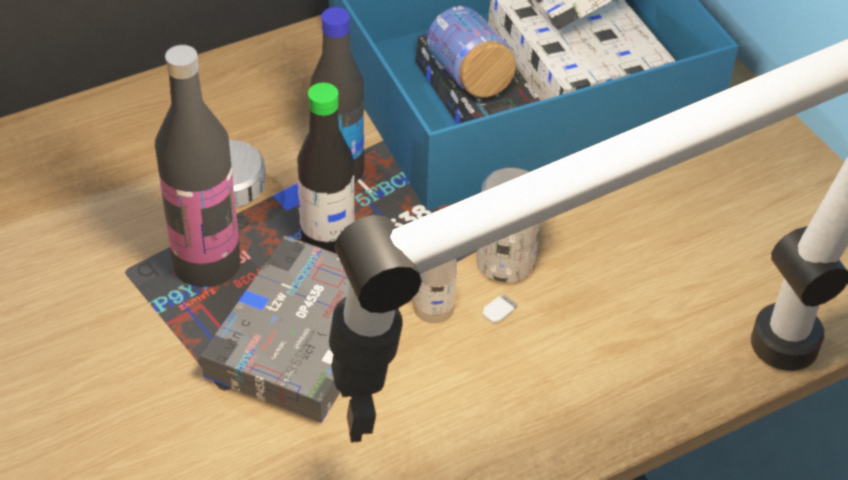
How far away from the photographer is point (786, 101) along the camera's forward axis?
4.157 ft

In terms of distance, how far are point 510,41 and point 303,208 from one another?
411 mm

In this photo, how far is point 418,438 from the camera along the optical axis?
151.2 cm

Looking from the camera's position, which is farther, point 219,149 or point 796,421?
point 796,421

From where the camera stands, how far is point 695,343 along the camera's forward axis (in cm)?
160.5

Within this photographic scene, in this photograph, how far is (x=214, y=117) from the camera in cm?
151.1

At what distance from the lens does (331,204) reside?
5.234ft

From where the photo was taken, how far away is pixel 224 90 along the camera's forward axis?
1.859 metres

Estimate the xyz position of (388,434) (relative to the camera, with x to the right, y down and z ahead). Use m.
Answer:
(-0.036, 0.198, 1.515)

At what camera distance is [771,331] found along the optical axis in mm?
1574

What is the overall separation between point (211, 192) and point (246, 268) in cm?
14.9

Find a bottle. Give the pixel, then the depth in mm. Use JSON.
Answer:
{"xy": [324, 173], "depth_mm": 1562}

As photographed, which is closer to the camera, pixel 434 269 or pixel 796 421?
pixel 434 269

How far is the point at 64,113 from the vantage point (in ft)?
5.982

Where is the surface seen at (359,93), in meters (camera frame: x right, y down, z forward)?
(-0.072, -0.163, 1.661)

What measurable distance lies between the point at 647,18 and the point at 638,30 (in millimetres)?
89

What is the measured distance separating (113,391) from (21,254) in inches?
8.96

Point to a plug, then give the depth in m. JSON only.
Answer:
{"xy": [499, 309], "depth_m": 1.620}

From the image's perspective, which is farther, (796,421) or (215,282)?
(796,421)
